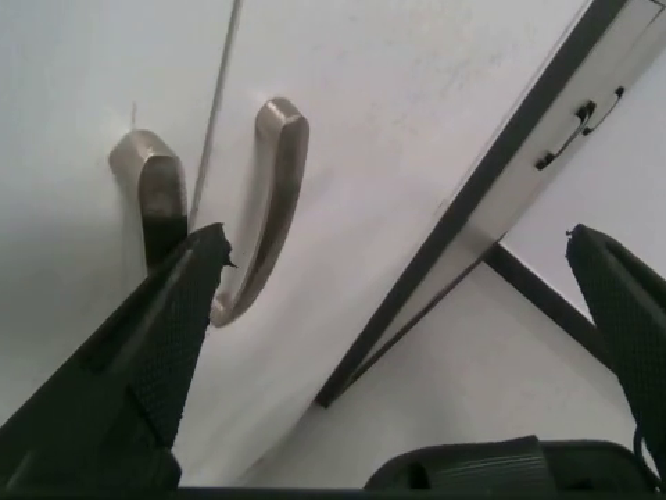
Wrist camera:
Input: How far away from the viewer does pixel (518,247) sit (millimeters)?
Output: 1055mm
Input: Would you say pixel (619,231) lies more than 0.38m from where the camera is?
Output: yep
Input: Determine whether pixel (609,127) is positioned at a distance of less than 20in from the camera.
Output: nope
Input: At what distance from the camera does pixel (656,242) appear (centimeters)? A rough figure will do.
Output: 87cm
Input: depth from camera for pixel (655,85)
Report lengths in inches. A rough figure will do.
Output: 31in
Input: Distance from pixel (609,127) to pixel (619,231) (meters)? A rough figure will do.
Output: 0.22m
